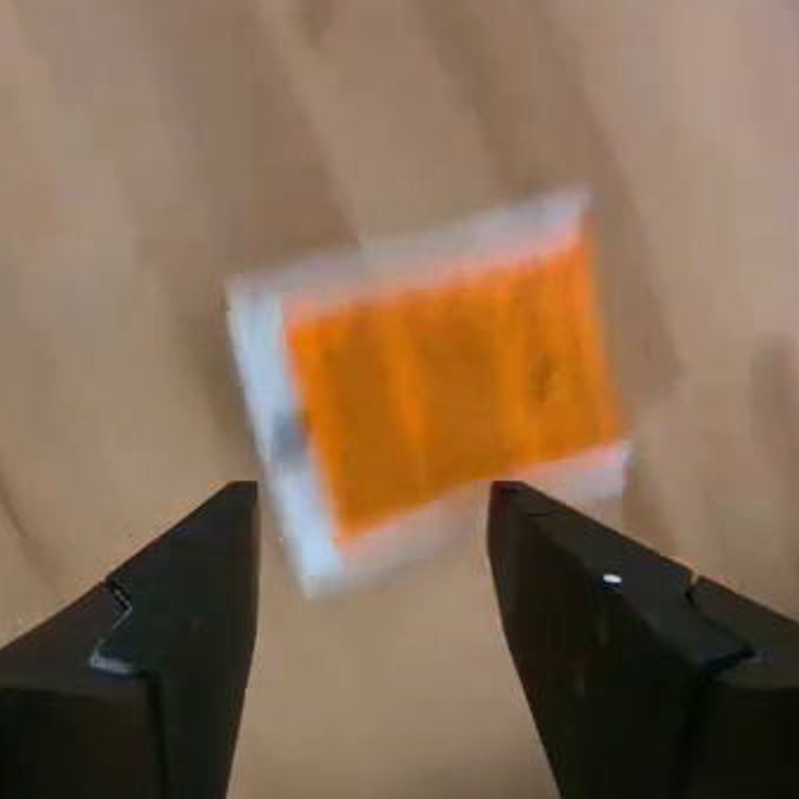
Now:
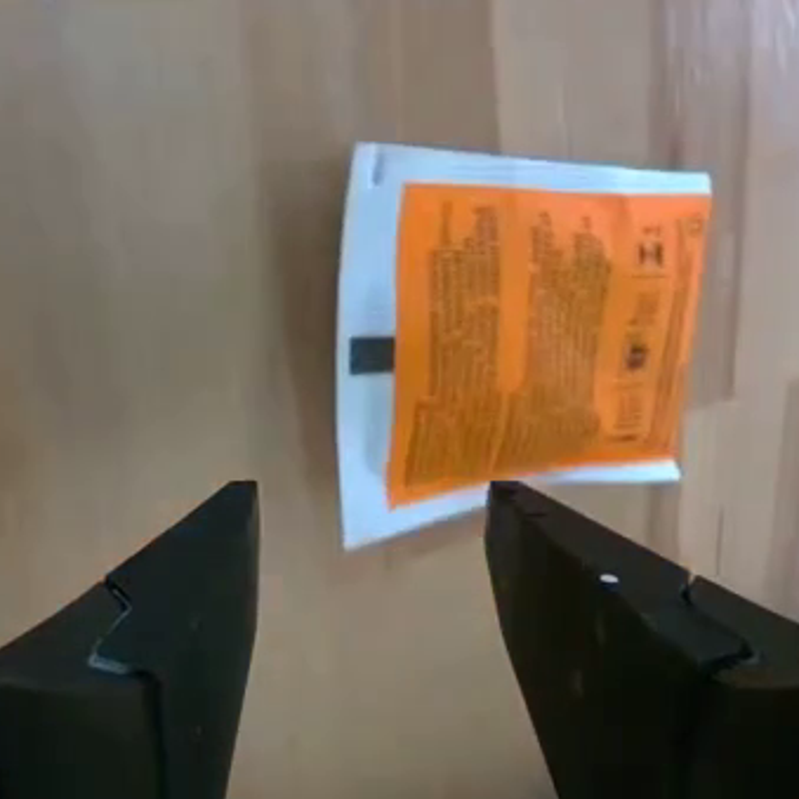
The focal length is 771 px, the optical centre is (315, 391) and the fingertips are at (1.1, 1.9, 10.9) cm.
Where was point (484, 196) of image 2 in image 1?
[352, 287]
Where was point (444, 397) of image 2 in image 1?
[366, 443]
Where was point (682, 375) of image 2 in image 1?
[606, 380]
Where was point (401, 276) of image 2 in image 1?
[298, 364]
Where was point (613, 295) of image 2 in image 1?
[503, 329]
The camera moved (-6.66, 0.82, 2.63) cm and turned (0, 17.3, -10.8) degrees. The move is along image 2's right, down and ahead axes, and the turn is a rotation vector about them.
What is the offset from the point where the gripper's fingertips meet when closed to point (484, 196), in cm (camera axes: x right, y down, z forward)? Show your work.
In image 1: (352, 287)
Lens distortion: small
Without the rotation = (352, 287) rotated by (0, -17.3, 10.8) degrees = (136, 271)
Parallax in x = 136 - 484 = -348 px
Pixels from centre = 136 - 315 = -179 px
Depth = (focal length * move right - pixels from centre * move ahead) / parallax = (771 * (-6.66) - (-179) * 2.63) / (-348) = (-5134.86 - (-470.77)) / (-348) = -4664.09 / (-348) = 13.4 cm
Right of the camera = (x - centre x) * depth / focal length = (484 - 315) * 13.4 / 771 = 2.9 cm
Down from the camera = (y - centre y) * depth / focal length = (196 - 391) * 13.4 / 771 = -3.4 cm
From the fingertips = (right, down, depth) - fingertips = (2.9, -3.4, 13.4) - (1.1, 1.9, 10.9) = (1.8, -5.3, 2.5) cm
Between the fingers? no
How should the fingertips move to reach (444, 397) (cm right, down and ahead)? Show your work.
In image 1: (366, 443)
Lens distortion: small
Without the rotation = (366, 443) rotated by (0, -17.3, 10.8) degrees = (120, 431)
Parallax in x = 120 - 444 = -324 px
Pixels from centre = 120 - 315 = -195 px
Depth = (focal length * move right - pixels from centre * move ahead) / parallax = (771 * (-6.66) - (-195) * 2.63) / (-324) = (-5134.86 - (-512.85)) / (-324) = -4622.01 / (-324) = 14.3 cm
Right of the camera = (x - centre x) * depth / focal length = (444 - 315) * 14.3 / 771 = 2.4 cm
Down from the camera = (y - centre y) * depth / focal length = (397 - 391) * 14.3 / 771 = 0.1 cm
From the fingertips = (right, down, depth) - fingertips = (2.4, 0.1, 14.3) - (1.1, 1.9, 10.9) = (1.3, -1.8, 3.4) cm
Between the fingers? no
